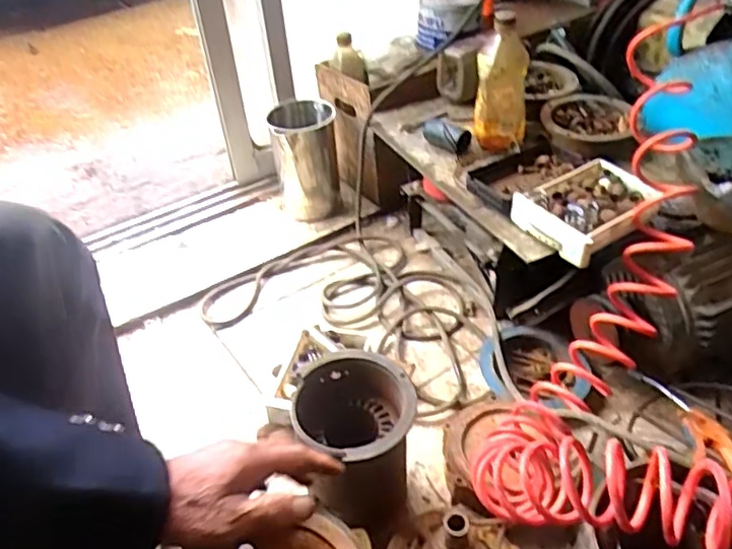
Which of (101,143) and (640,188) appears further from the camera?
(101,143)

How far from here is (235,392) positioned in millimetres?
1081

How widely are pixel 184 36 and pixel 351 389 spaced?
53.16 inches

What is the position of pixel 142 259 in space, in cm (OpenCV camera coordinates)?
(-45.6, -3.1, 126.6)

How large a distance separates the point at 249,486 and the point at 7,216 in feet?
0.877

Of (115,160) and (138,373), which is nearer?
(138,373)

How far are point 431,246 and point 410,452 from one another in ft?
1.492

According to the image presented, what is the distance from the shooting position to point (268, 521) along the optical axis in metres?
0.435

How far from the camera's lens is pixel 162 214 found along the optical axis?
130.9 cm

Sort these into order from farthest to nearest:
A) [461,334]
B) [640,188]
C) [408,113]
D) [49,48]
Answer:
[49,48], [408,113], [461,334], [640,188]

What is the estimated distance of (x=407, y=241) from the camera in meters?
1.229

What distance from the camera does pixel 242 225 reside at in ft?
4.276

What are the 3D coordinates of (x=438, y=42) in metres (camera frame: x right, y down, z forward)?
(0.137, -0.442, 1.186)

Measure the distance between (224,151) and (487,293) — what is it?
68.4 centimetres

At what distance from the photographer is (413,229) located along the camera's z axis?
4.056 ft

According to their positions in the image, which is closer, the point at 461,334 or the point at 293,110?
the point at 461,334

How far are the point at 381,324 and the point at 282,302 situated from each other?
0.193 meters

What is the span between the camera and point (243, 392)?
1.081m

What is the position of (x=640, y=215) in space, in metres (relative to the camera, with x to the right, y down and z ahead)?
(0.369, -0.079, 0.838)

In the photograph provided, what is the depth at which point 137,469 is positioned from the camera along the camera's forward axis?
416mm

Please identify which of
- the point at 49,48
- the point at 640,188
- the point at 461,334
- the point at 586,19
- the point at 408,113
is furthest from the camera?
the point at 49,48

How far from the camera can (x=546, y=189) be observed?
87.8cm

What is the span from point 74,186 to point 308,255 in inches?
21.89
